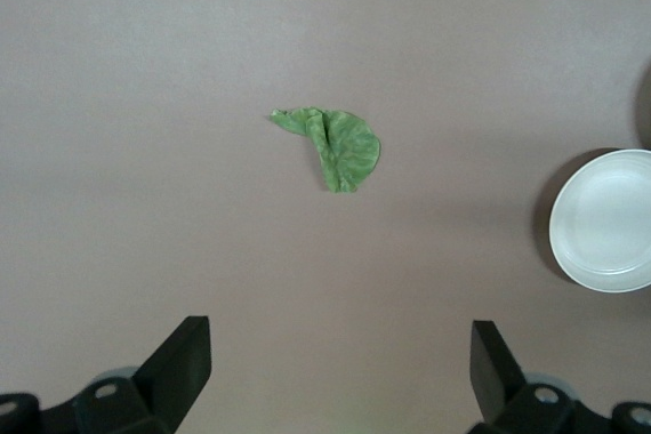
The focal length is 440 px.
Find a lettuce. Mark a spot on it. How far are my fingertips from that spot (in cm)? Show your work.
Where the fingertips would meet: at (341, 342), depth ≈ 16.4 cm
Lettuce: at (337, 144), depth ≈ 57.1 cm
Forward = object depth - fingertip depth = 57.1 - 16.4 = 40.7 cm
Right of the fingertips ≈ -3.0 cm
Down from the fingertips ≈ -10.2 cm
Distance = √(forward² + right² + down²) = √(40.7² + (-3.0)² + (-10.2)²) = 42.1 cm
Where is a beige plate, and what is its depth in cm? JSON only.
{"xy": [621, 220], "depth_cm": 59.5}
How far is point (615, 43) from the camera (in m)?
0.558
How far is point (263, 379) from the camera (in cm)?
65.3
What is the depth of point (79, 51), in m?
0.554
